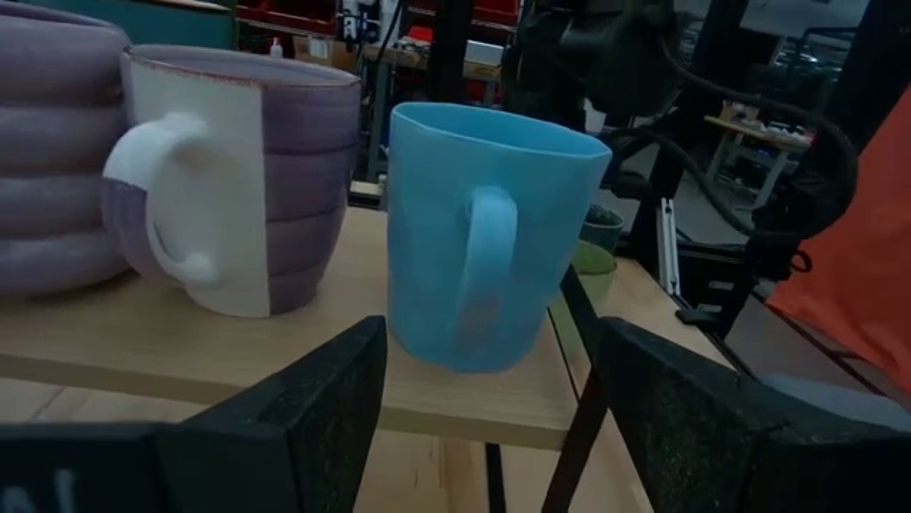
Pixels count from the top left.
Find the true width of the blue mug at <484, 234>. (Unit: cm) Roughly is fine. Say it as you would aloud.
Answer: Eight centimetres
Who is nearer to the camera, the purple mug at <244, 180> or the blue mug at <484, 234>?
Answer: The blue mug
Need the blue mug at <484, 234>'s length. (Unit: cm) Roughly is fine. Say it as you would aloud.
Answer: Twelve centimetres
